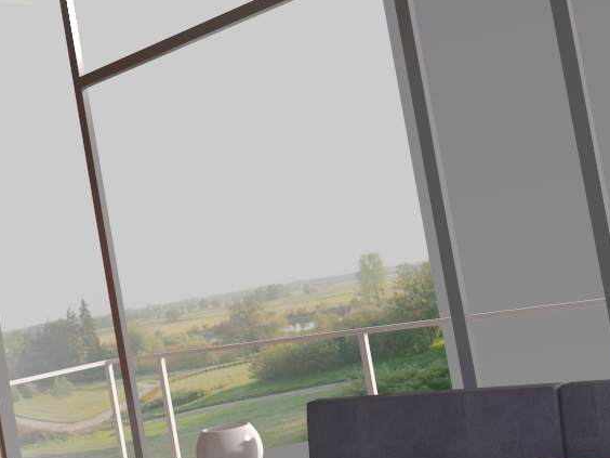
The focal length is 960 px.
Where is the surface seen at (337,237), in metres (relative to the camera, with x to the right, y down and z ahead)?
(0.77, 0.21, 22.78)

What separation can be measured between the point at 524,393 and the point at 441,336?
68.2 feet

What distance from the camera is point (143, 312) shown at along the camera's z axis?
2161 centimetres

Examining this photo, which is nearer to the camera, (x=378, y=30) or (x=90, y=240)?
(x=90, y=240)

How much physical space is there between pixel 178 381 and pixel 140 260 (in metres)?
2.91

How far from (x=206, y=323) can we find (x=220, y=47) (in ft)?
21.2

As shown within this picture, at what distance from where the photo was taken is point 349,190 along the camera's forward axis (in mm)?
22958

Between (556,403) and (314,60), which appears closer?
(556,403)

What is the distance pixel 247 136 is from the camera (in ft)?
73.9

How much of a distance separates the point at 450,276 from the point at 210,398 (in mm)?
19124

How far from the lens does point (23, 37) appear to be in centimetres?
2156

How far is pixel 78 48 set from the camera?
14.2ft

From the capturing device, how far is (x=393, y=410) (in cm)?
286

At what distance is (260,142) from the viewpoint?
22572 millimetres

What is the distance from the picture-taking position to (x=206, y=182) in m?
22.2

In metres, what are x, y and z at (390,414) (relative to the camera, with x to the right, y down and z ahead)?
(0.25, 0.55, 2.87)

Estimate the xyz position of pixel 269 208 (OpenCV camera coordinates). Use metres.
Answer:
(-0.83, -0.48, 22.48)

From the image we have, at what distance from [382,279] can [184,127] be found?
588 cm

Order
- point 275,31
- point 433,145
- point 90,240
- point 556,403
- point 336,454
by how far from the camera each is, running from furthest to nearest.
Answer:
point 275,31 → point 90,240 → point 433,145 → point 336,454 → point 556,403

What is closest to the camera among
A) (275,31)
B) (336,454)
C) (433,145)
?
(336,454)

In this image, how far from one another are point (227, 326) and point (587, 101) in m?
19.4

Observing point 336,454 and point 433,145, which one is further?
point 433,145

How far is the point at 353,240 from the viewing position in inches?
900
